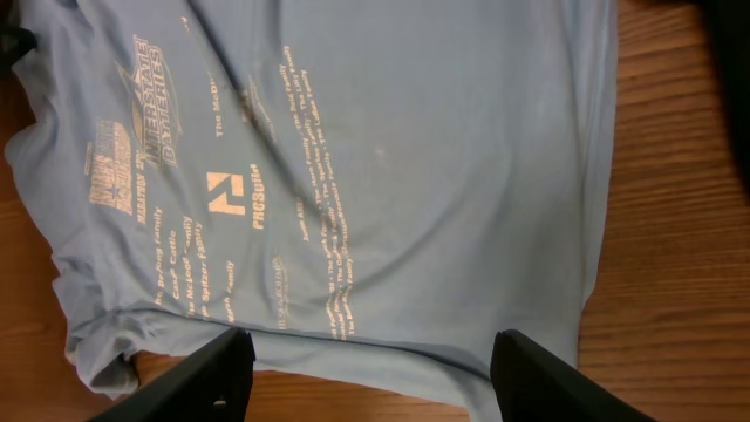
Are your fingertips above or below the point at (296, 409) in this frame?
Above.

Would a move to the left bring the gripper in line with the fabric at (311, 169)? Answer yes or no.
Yes.

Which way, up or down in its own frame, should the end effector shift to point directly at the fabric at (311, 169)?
down

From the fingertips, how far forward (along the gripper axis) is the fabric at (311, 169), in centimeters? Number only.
23.0

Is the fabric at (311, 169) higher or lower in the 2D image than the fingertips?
Higher.

